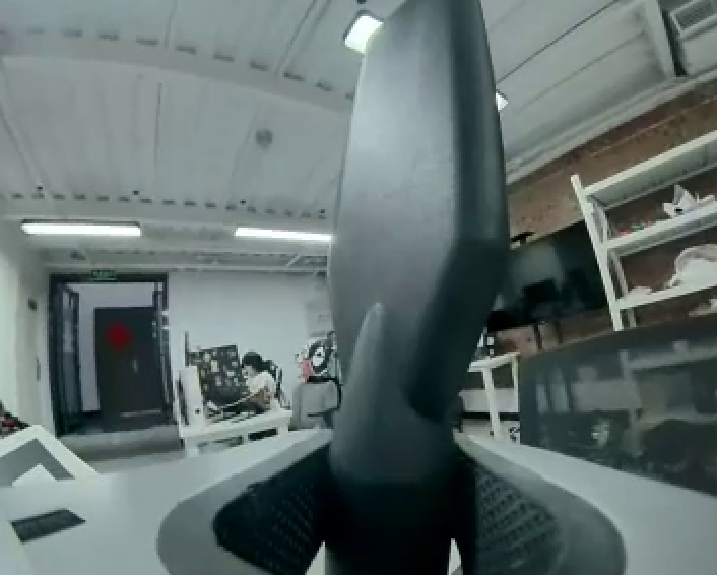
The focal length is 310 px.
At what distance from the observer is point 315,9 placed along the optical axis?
153.2cm

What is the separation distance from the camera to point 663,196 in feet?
6.067

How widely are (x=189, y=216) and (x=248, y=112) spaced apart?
184.0 centimetres

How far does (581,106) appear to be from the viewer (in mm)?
2415

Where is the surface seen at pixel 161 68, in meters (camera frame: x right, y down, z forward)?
(-1.248, -1.335, 1.517)

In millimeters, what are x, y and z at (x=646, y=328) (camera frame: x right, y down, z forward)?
(568, 83, 456)

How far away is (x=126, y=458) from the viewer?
3571 millimetres

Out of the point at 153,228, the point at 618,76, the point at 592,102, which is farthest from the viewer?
the point at 153,228

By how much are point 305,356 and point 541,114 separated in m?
3.340

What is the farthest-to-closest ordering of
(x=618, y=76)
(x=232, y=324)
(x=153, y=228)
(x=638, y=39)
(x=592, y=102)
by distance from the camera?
1. (x=232, y=324)
2. (x=153, y=228)
3. (x=592, y=102)
4. (x=618, y=76)
5. (x=638, y=39)

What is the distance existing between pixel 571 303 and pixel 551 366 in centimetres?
220.2

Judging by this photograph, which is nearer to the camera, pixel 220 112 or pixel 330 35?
pixel 330 35

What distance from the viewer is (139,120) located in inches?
83.83

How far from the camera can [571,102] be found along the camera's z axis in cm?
238.4

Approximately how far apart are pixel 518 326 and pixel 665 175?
6.155 feet

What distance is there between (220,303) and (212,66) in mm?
4297

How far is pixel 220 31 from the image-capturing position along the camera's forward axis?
61.85 inches

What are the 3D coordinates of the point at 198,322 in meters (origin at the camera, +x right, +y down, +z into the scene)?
(-2.799, 0.597, 5.110)

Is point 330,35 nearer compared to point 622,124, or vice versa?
point 330,35

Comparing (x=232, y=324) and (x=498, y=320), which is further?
(x=232, y=324)

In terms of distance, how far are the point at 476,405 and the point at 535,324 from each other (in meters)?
1.475

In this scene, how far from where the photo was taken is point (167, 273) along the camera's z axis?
5081mm

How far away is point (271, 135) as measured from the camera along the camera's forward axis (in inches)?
105.25
